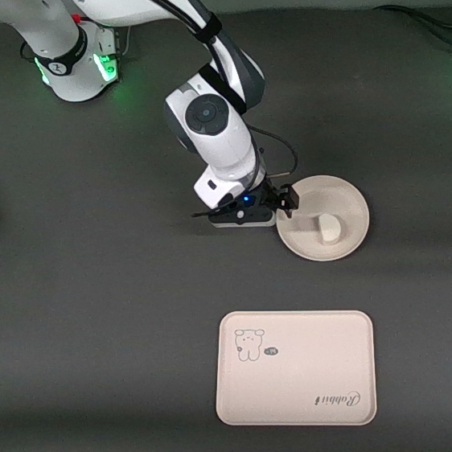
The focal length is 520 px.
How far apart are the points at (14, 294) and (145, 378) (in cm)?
34.3
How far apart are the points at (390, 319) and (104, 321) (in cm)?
58.2
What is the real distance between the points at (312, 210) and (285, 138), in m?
0.191
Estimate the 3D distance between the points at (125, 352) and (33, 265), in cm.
29.2
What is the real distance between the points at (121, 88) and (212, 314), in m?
0.611
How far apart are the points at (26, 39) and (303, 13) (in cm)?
64.8
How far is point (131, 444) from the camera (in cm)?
99.0
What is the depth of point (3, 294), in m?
1.107
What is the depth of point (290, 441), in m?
0.982
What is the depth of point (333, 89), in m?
1.239
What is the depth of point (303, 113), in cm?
121.7
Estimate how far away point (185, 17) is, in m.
0.775
